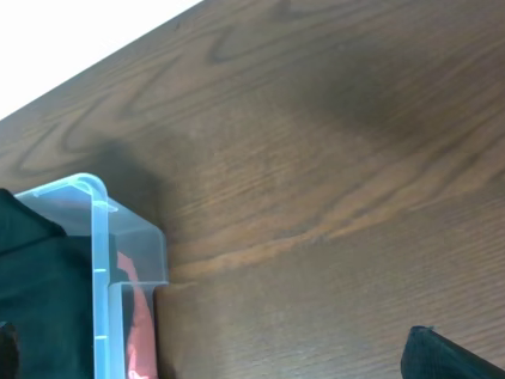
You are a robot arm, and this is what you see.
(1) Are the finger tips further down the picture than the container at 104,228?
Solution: Yes.
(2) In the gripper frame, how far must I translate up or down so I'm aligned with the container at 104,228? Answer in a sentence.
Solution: You'd move 2.9in down.
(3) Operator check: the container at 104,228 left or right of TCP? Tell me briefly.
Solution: Left for the container at 104,228.
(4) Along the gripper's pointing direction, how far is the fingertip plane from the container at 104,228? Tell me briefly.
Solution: 8.5in more.
